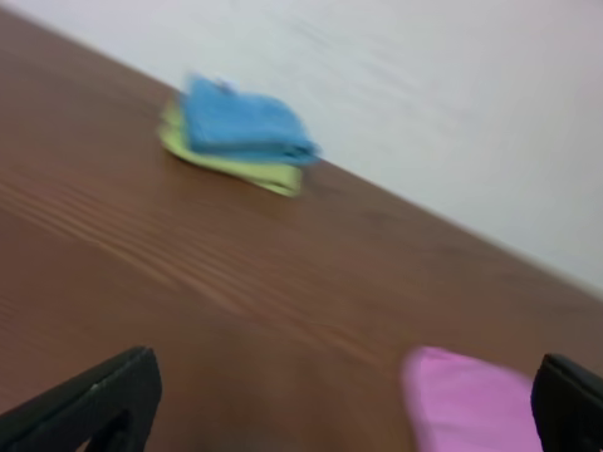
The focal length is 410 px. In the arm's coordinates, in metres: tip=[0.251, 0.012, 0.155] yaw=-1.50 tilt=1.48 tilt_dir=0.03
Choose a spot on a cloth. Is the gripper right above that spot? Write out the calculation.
Cloth: at (244, 126)
Going straight down, the gripper lands: below the picture
Offset right in the picture ~ -0.072 m
Offset up in the picture ~ 0.388 m
Picture right, in the arm's axes = (cos(yaw), sin(yaw)) = (cos(-1.50), sin(-1.50)) = (0.071, -0.997)
Picture up, in the arm's axes = (-sin(yaw), cos(yaw)) = (0.997, 0.071)
Move = offset right * picture right + offset up * picture up = -0.072 * (0.071, -0.997) + 0.388 * (0.997, 0.071) = (0.382, 0.099) m
Target = tip + move = (0.251, 0.012) + (0.382, 0.099) = (0.633, 0.111) m
Distance to move = sqrt(0.382**2 + 0.099**2) = 0.395 m
Lined up (within 0.02 m)? 0.395 >= 0.02, so no
